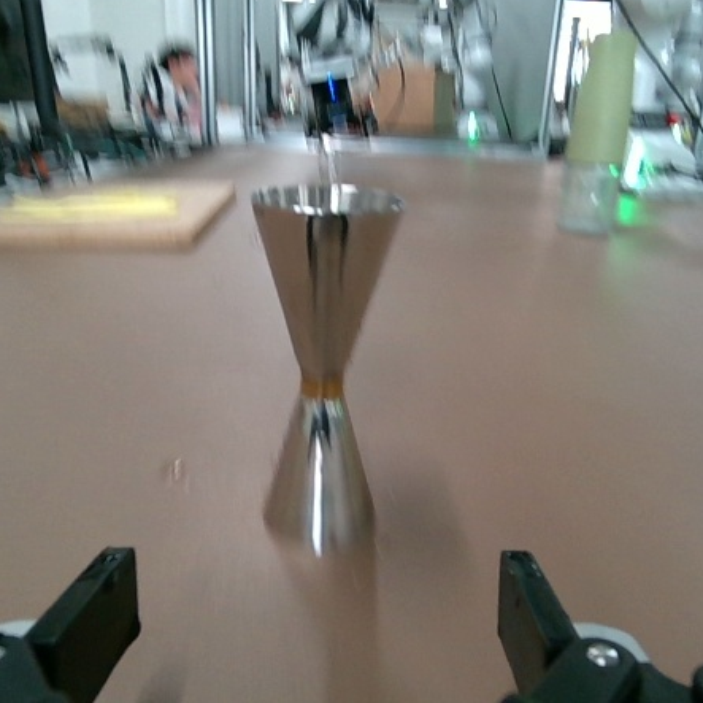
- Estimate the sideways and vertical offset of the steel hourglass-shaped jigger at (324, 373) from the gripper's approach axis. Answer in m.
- 0.001 m left and 0.044 m up.
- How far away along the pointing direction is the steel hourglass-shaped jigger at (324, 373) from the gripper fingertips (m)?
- 0.039 m.
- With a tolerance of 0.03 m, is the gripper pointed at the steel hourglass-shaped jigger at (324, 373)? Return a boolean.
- False
